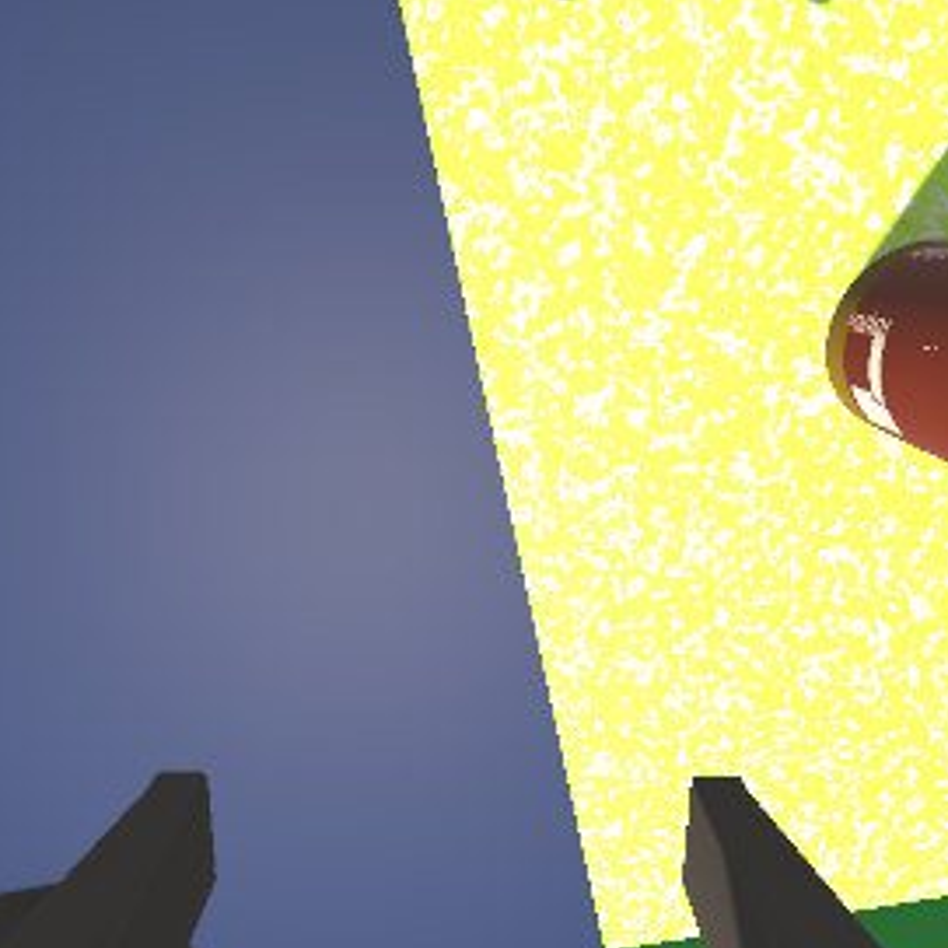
Query: Which way is point (694, 85) from the fingertips, left or right, and how far?
Result: 7.6 cm to the right
Query: Which way is point (939, 124) from the fingertips, left or right, and how far?
Result: 15.6 cm to the right
Query: Which way is point (862, 494) from the fingertips, left or right, and how far?
Result: 15.0 cm to the right
